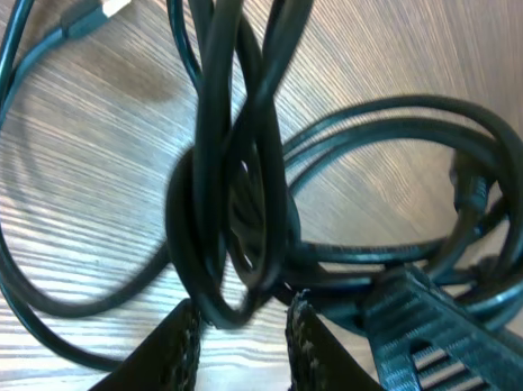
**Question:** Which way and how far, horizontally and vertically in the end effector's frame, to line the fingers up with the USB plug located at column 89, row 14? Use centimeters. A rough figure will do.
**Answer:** Left 7 centimeters, then up 7 centimeters

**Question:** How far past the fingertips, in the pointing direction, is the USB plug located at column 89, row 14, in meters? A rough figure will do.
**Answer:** 0.11 meters

